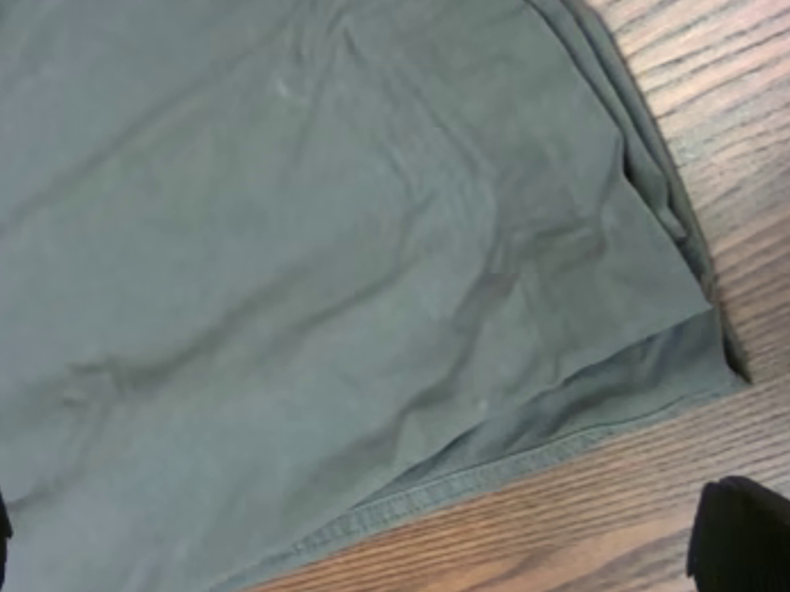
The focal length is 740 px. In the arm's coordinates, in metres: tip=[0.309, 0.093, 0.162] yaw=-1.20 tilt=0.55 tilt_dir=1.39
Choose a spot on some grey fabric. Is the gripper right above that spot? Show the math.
Grey fabric: pixel (292, 281)
Where the gripper would land: (590, 279)
Gap right in the image ≈ -0.119 m
Gap up in the image ≈ -0.013 m
Image right, in the arm's axes = (cos(yaw), sin(yaw)) = (cos(-1.20), sin(-1.20)) = (0.362, -0.932)
Image up, in the arm's axes = (-sin(yaw), cos(yaw)) = (0.932, 0.362)
Move = gap right × image right + gap up × image up = -0.119 × (0.362, -0.932) + (-0.013) × (0.932, 0.362) = (-0.055, 0.106) m
Target = tip + move = (0.309, 0.093) + (-0.055, 0.106) = (0.254, 0.199) m
Distance to move = √((-0.055)² + 0.106²) = 0.119 m
Lined up (within 0.02 m)? 0.119 ≥ 0.02, so no
